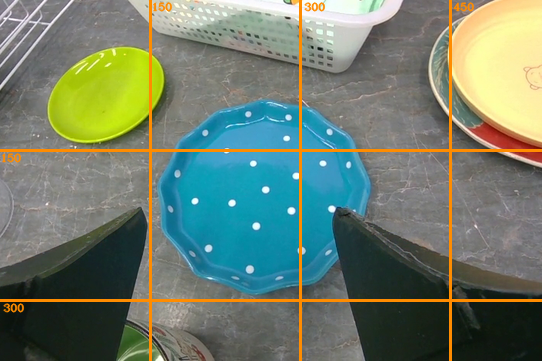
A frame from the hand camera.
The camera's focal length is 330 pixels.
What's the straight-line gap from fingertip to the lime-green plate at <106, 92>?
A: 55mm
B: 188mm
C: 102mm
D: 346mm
D
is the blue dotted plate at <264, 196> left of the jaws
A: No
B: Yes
A
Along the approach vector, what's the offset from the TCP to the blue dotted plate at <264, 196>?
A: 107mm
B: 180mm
A
